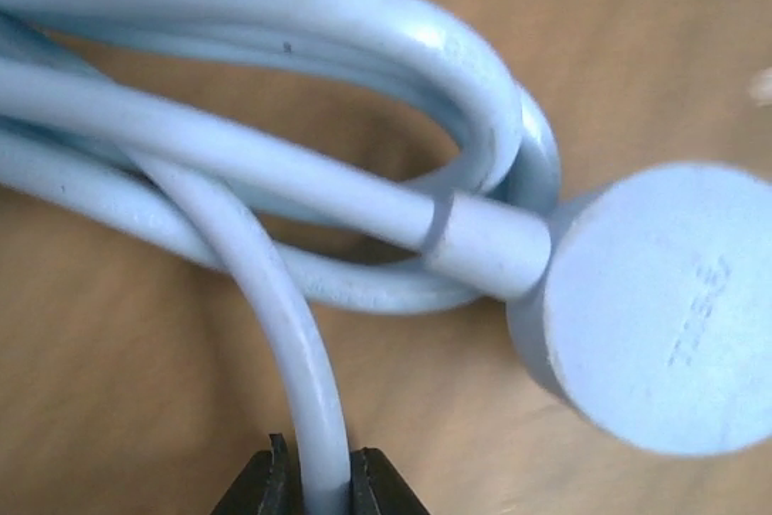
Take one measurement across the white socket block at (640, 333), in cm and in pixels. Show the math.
Real span ≈ 3.4 cm
Edges: (640, 173), (640, 446)
Span in the image = 446 - 173 = 273 px
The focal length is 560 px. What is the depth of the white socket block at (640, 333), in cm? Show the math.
Depth = focal length × real span / span in the image = 560 × 3.4 / 273 = 7.0 cm
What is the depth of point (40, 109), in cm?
6.8
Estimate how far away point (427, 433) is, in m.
0.098
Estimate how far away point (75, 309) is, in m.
0.092
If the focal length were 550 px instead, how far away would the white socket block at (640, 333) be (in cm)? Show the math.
Depth = focal length × real span / span in the image = 550 × 3.4 / 273 = 6.8 cm
